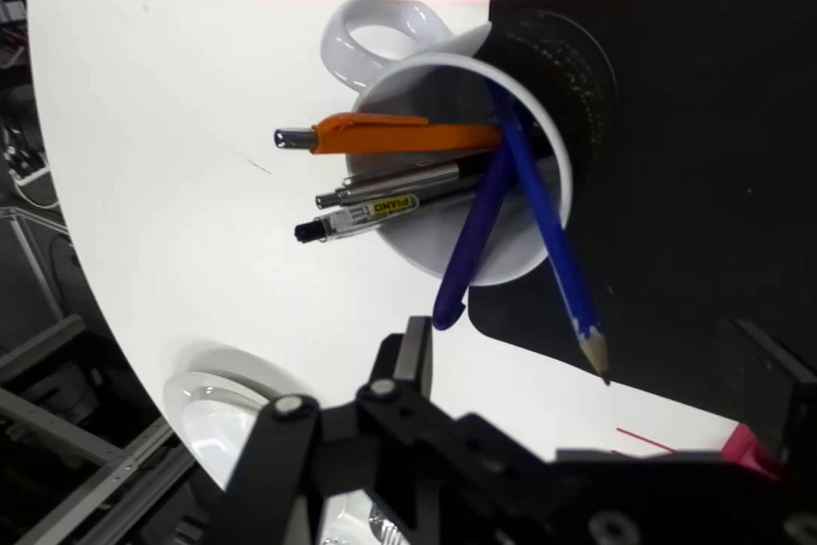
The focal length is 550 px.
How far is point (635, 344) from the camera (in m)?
0.334
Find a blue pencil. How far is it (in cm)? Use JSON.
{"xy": [555, 230], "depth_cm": 18.1}
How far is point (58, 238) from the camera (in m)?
1.905
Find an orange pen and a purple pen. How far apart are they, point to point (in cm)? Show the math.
Orange pen: at (410, 138), depth: about 20.3 cm
Purple pen: at (476, 230), depth: about 21.5 cm
Difference in the image plane: about 4.1 cm
Depth difference = 21.5 - 20.3 = 1.2 cm
Straight-line distance = sqrt(difference in the image plane^2 + depth difference^2) = sqrt(4.1^2 + 1.2^2) = 4.3 cm
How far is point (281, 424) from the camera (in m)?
0.101
